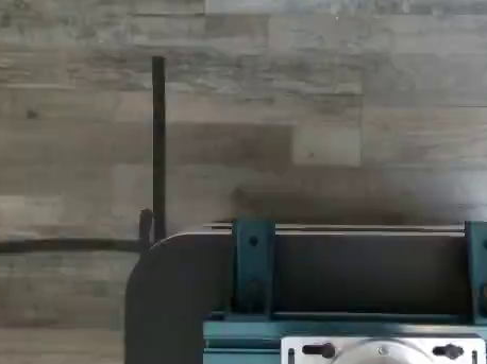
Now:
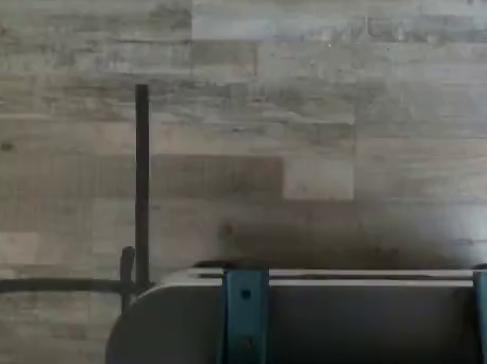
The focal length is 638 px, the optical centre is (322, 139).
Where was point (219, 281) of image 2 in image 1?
[229, 231]
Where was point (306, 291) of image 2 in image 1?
[310, 240]
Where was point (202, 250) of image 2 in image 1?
[216, 213]
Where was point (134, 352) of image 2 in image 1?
[151, 295]
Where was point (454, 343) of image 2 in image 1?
[447, 289]
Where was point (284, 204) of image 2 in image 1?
[294, 169]
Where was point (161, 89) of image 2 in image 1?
[176, 60]
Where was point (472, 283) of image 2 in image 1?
[464, 233]
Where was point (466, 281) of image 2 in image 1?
[459, 233]
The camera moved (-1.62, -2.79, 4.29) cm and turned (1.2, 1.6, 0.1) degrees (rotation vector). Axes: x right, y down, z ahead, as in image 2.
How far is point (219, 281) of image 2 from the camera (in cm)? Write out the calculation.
In image 1: (229, 231)
Lens distortion: small
Without the rotation = (229, 231) rotated by (-1.2, -1.6, -0.1) degrees = (211, 245)
Disparity in y = 245 - 281 = -36 px
Pixels from centre = 245 - 139 = 106 px
Depth = (focal length * move down - pixels from centre * move ahead) / disparity = (638 * (-2.79) - 106 * 4.29) / (-36) = (-1780.02 - 454.74) / (-36) = -2234.76 / (-36) = 62.1 cm
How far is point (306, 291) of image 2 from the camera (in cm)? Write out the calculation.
In image 1: (310, 240)
Lens distortion: small
Without the rotation = (310, 240) rotated by (-1.2, -1.6, -0.1) degrees = (292, 254)
Disparity in y = 254 - 291 = -37 px
Pixels from centre = 254 - 139 = 115 px
Depth = (focal length * move down - pixels from centre * move ahead) / disparity = (638 * (-2.79) - 115 * 4.29) / (-37) = (-1780.02 - 493.35) / (-37) = -2273.37 / (-37) = 61.4 cm
